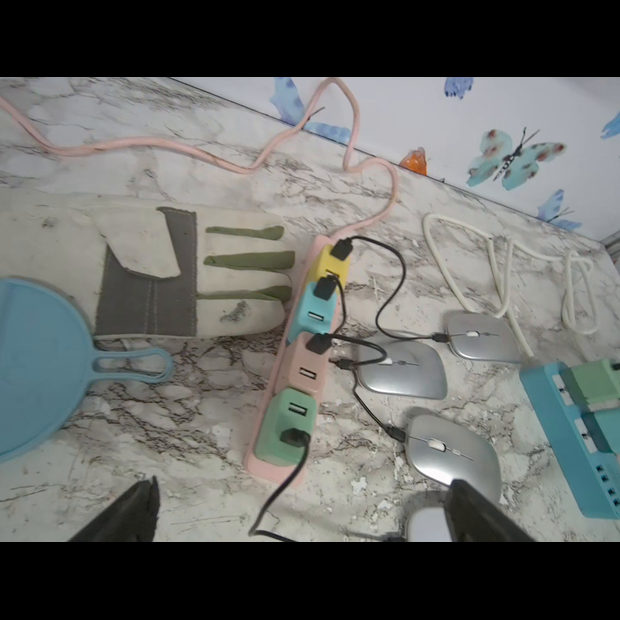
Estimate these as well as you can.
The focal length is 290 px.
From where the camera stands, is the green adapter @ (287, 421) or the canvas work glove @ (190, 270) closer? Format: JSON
{"answer": "green adapter"}
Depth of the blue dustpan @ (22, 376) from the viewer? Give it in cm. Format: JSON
{"answer_cm": 18.9}
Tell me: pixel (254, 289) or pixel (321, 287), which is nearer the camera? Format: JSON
{"answer": "pixel (321, 287)"}
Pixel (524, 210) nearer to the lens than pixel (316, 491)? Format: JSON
{"answer": false}
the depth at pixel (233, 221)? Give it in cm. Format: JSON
{"answer_cm": 31.6}
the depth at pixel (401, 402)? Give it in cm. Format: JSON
{"answer_cm": 30.6}
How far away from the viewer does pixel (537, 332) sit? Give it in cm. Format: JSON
{"answer_cm": 44.6}
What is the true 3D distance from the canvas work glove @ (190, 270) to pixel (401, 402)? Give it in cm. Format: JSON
{"answer_cm": 24.3}
